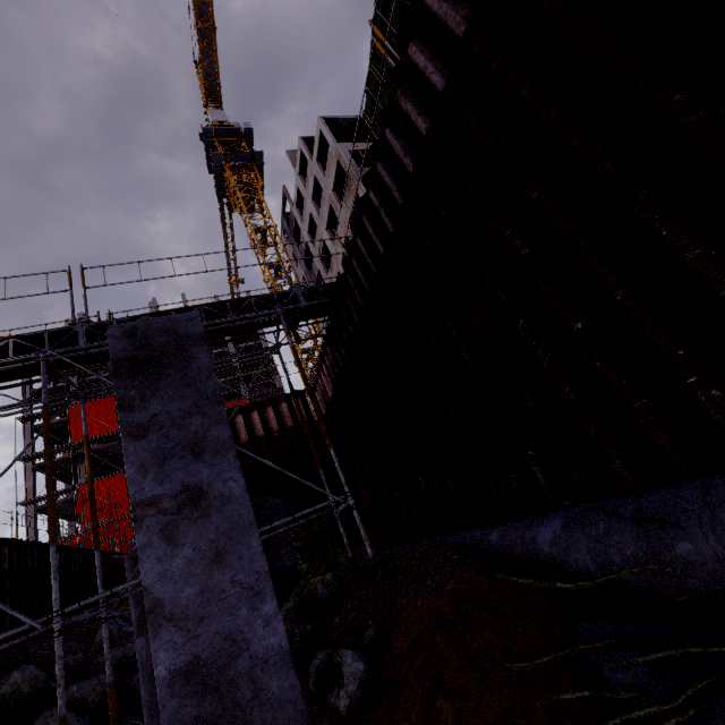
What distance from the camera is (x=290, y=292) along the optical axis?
26.3ft

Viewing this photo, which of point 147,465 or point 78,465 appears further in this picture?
point 78,465

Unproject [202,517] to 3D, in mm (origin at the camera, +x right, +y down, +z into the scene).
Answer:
(-916, 884, 2072)

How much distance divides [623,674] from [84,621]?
21.3m

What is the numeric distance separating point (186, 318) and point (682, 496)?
3.59 meters

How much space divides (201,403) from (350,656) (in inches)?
127

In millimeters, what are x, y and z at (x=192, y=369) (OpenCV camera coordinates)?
(-1171, 51, 2490)

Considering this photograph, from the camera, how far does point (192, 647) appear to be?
5.87 ft

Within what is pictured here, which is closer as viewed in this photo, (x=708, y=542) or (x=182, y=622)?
(x=182, y=622)

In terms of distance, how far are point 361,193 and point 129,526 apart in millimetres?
34559

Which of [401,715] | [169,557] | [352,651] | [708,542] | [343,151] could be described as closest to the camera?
[169,557]

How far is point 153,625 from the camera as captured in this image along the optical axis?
1797 millimetres

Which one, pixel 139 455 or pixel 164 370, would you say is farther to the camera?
pixel 164 370

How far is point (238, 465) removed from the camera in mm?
2254

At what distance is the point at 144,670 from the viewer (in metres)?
6.52

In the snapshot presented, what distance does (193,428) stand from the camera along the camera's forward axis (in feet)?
7.55

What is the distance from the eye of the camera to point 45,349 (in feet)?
20.1

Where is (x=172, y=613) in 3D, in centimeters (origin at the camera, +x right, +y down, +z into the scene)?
(-96, 127, 184)

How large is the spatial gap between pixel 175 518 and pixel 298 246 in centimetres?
4406

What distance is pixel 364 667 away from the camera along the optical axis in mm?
3604

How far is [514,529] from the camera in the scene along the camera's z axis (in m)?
3.91

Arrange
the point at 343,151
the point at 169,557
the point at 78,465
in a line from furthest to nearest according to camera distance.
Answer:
the point at 78,465 > the point at 343,151 > the point at 169,557

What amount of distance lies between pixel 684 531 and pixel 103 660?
16.3 metres
